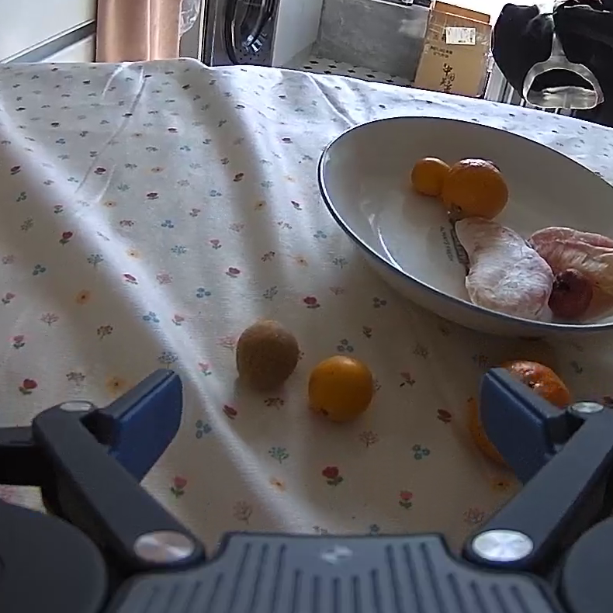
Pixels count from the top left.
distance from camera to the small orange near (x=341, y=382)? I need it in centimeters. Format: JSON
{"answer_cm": 21.3}

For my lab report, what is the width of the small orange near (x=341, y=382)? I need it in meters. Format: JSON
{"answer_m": 0.025}

